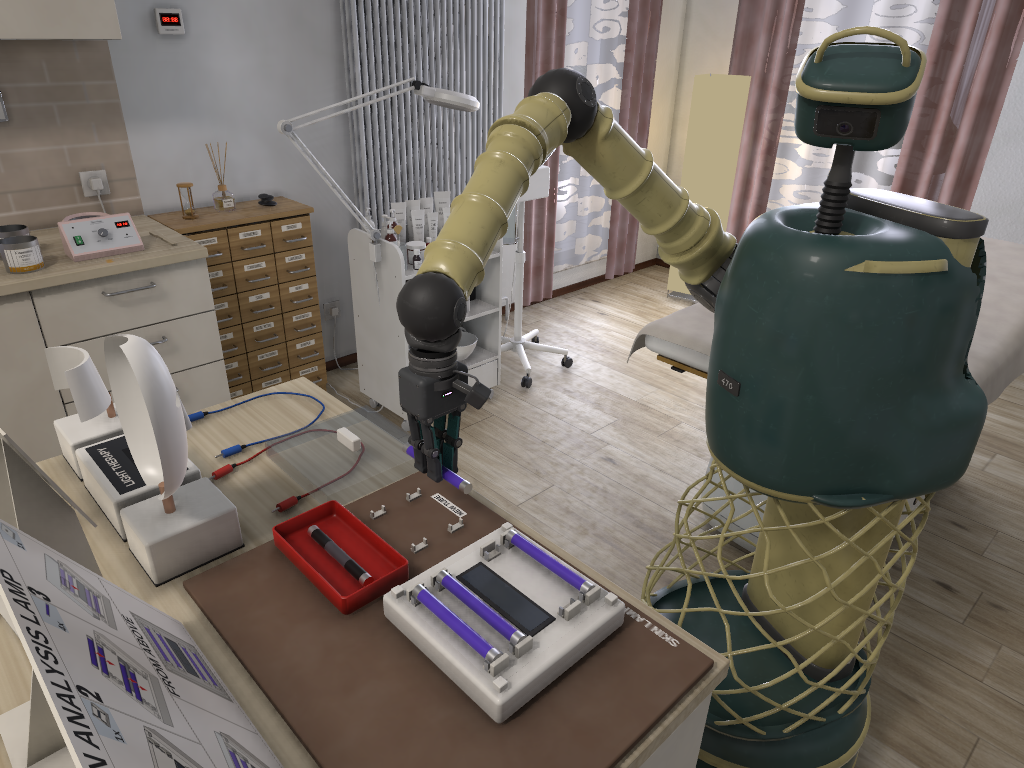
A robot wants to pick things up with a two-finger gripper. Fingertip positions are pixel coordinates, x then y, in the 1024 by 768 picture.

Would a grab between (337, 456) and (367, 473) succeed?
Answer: No

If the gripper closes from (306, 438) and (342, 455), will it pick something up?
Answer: No

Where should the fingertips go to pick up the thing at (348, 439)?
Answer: [[333, 441], [367, 460]]

